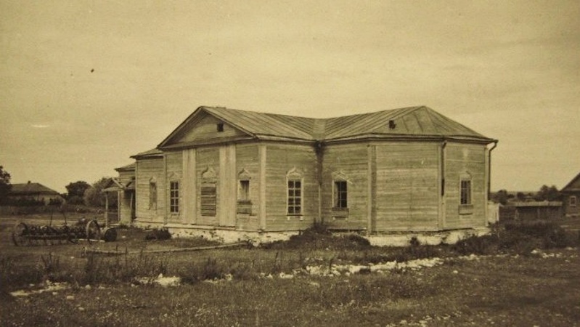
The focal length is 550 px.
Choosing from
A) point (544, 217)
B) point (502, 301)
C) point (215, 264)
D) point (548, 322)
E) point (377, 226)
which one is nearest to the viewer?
point (548, 322)

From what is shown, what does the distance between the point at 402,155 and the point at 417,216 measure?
100 inches

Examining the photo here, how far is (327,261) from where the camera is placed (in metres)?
17.2

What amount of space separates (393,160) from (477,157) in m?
4.34

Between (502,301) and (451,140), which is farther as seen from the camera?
(451,140)

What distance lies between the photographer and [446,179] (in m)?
22.6

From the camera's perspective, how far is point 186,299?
37.0ft

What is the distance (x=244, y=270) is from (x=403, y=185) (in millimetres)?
9795

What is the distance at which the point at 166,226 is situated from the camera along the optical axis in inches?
1075

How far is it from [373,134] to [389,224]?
3.68 m

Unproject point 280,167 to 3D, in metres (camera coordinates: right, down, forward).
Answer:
(-0.40, 0.17, 23.42)

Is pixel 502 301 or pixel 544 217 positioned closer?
pixel 502 301

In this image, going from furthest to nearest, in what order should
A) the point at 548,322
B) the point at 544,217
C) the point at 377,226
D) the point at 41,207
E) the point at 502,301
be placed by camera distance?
1. the point at 41,207
2. the point at 544,217
3. the point at 377,226
4. the point at 502,301
5. the point at 548,322

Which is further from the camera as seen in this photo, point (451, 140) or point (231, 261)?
point (451, 140)

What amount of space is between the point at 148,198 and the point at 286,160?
40.0ft

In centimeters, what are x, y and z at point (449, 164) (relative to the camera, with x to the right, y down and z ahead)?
(662, 5, 2284)

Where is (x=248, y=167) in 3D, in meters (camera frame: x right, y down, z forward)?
(-1.75, 0.17, 23.34)

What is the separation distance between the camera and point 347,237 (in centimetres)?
2216

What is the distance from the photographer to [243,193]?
23.8 metres

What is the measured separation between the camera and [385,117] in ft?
81.5

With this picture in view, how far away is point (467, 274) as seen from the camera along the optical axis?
15.5 metres

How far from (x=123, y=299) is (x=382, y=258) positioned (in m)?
9.34

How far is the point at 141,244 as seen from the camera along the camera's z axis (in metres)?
23.4
